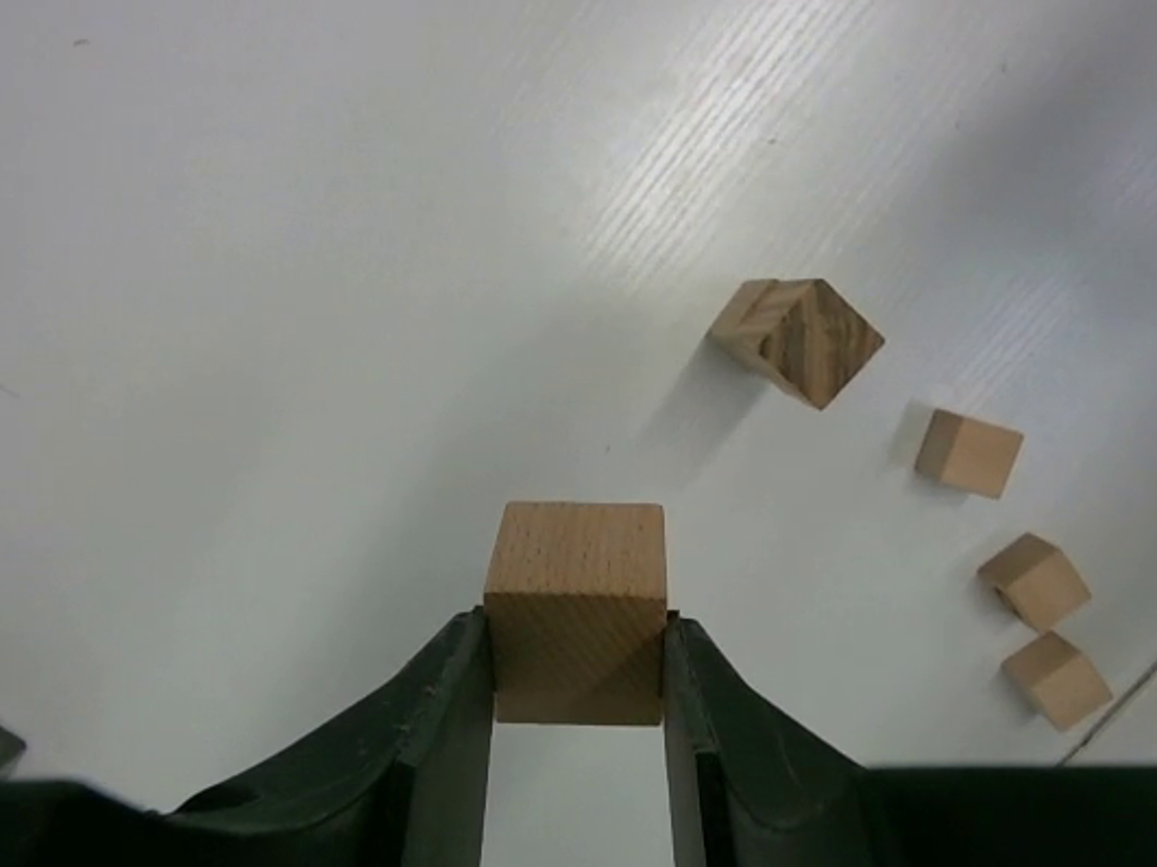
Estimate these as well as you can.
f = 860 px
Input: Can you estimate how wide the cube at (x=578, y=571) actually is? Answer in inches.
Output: 1.2 in
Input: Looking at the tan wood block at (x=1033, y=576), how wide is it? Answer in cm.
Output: 3.9 cm
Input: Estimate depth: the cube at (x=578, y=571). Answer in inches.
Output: 5.6 in
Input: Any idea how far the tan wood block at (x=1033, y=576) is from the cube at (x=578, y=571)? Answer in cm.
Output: 30.6 cm
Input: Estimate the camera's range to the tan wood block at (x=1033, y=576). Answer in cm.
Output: 37.9 cm
